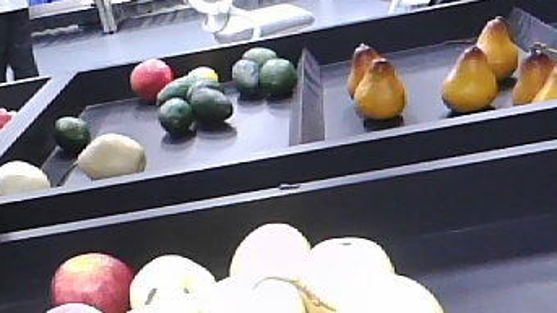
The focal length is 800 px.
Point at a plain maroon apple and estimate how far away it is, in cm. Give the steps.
Pixel: (153, 73)
Endpoints: (135, 93), (163, 61)
Size in pixels = sqrt((163 - 135)^2 + (93 - 61)^2) = 43 px
Real size: about 8.0 cm
Distance from the camera = focal length * real size / size in pixels = 800 * 8.0 / 43 = 148.8 cm
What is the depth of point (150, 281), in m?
0.681
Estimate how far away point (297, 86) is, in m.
1.305
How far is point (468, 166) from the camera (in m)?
0.785
